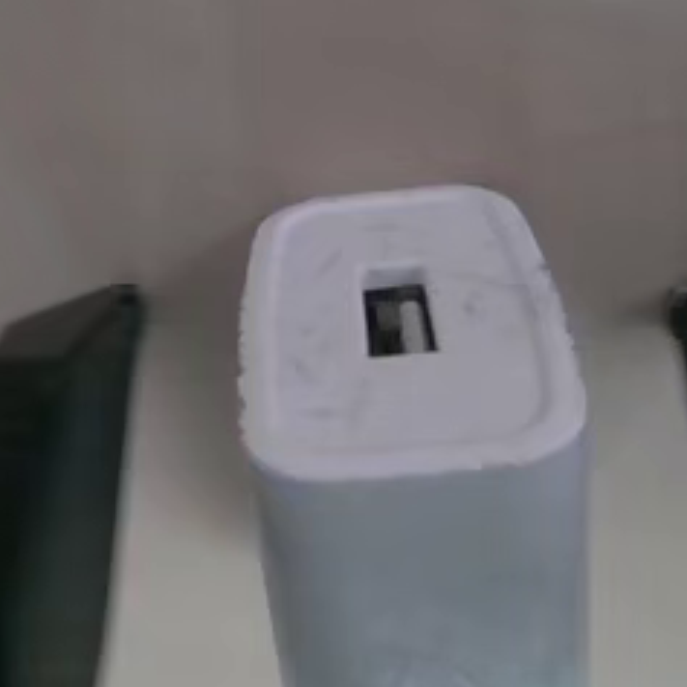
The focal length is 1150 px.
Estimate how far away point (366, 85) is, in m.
0.092
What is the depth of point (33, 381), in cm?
8.3
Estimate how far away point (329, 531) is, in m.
0.079
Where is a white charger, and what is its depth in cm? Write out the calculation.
Pixel: (415, 395)
Opposite edges: (265, 562), (584, 544)
Span in the image = sqrt((584 - 265)^2 + (562 - 544)^2) = 320 px
Physical span ≈ 2.3 cm
Depth = focal length * physical span / span in the image = 1150 * 2.3 / 320 = 8.3 cm
